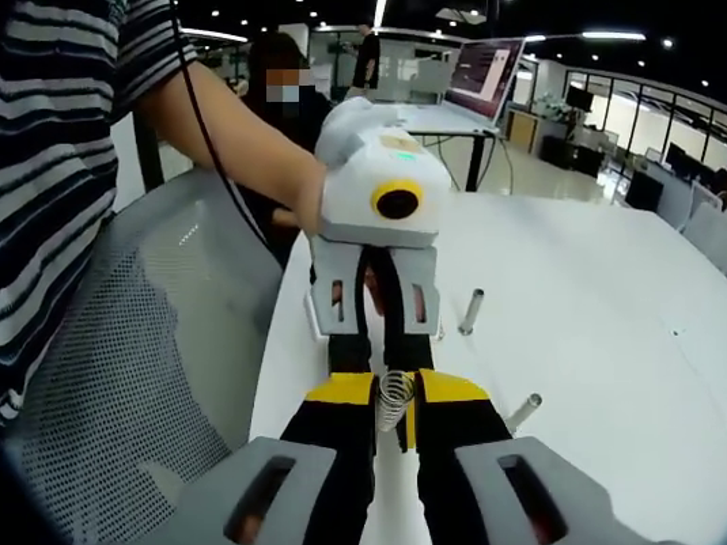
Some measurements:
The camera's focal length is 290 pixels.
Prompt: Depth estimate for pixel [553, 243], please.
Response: 18.0 in

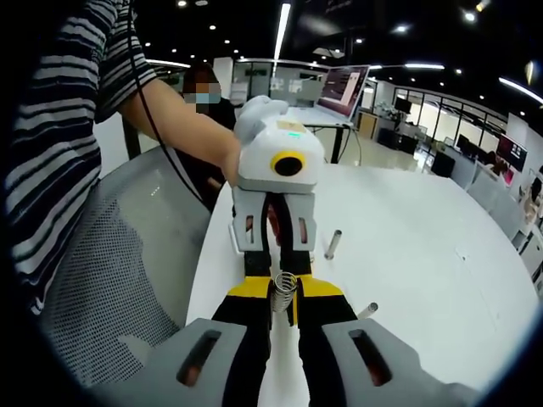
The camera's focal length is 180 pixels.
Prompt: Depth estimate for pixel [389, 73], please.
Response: 146.6 in

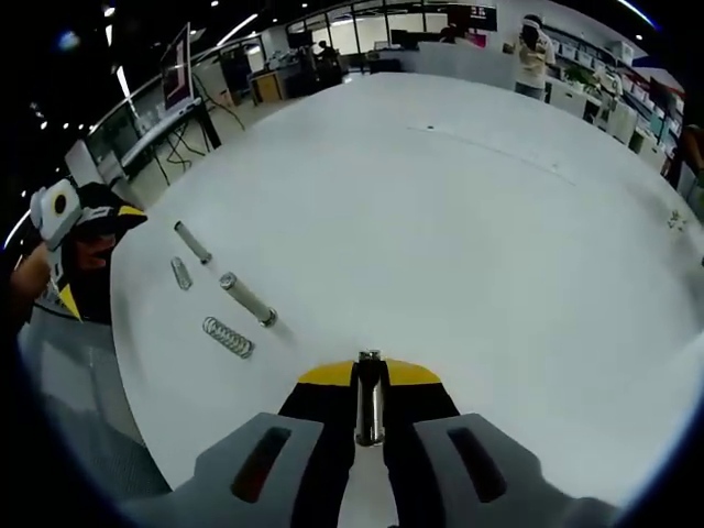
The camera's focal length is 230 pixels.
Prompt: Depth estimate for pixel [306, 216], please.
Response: 9.2 in

